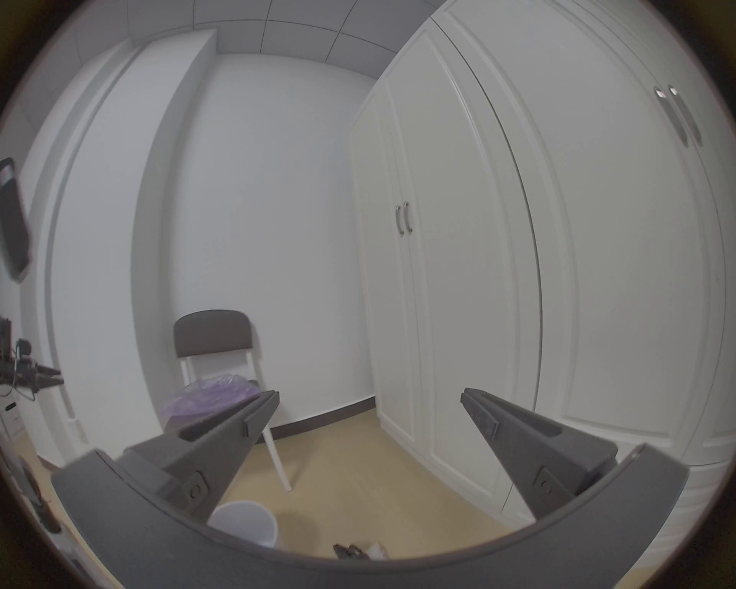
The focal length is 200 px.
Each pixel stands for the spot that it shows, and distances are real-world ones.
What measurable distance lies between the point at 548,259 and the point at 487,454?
54.6cm

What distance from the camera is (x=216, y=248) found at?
86.5 centimetres

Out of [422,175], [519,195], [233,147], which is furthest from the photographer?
[233,147]

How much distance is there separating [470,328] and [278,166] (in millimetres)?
1300

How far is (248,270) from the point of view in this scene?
3.107 ft

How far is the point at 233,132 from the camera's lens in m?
0.87

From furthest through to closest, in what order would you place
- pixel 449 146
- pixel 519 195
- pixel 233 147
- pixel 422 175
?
1. pixel 233 147
2. pixel 422 175
3. pixel 449 146
4. pixel 519 195

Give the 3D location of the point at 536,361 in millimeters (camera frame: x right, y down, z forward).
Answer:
(356, 137, 325)

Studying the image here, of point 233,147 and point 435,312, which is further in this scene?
point 233,147

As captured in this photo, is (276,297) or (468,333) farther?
(276,297)

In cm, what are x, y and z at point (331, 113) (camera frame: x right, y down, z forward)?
(-27.2, -139.6, 117.6)

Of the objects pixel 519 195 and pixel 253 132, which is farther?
pixel 253 132

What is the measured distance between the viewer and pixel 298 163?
1071mm

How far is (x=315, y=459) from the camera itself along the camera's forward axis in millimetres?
805

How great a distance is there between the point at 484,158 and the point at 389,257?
19.00 inches

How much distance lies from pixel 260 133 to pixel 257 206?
0.55 metres

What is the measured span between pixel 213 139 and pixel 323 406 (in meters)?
1.78

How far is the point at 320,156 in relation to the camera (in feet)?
3.74

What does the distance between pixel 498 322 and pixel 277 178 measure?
128.1 cm

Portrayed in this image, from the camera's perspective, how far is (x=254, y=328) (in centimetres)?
95.0

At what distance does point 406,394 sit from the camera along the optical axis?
2.517 feet

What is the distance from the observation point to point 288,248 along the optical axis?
1047 millimetres

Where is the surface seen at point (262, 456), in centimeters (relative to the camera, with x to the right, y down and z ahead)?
(-56.2, 85.9, 80.3)
